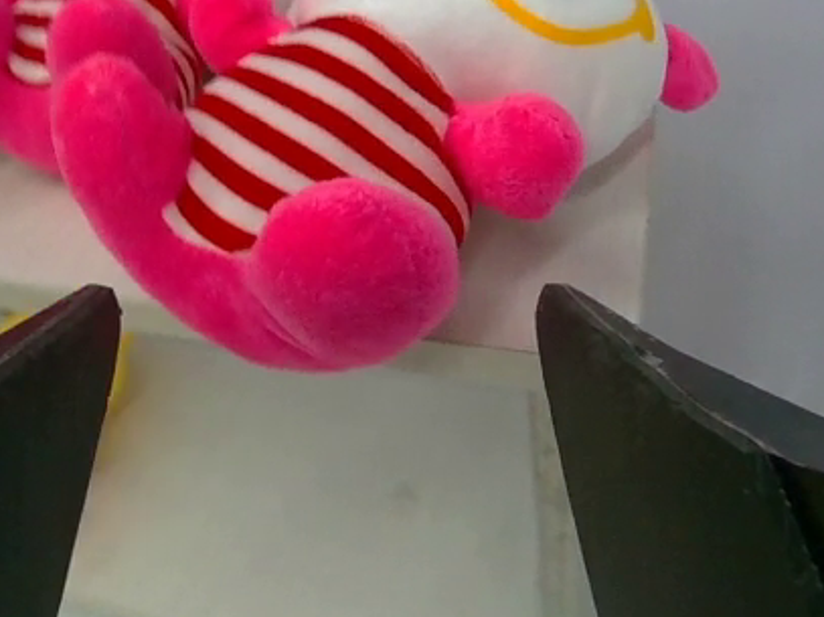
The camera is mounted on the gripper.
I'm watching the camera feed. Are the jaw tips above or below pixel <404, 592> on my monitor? Above.
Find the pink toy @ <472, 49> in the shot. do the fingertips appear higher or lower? Lower.
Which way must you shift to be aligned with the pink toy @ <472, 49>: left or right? Right.
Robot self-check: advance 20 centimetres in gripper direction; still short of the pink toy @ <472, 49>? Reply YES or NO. NO
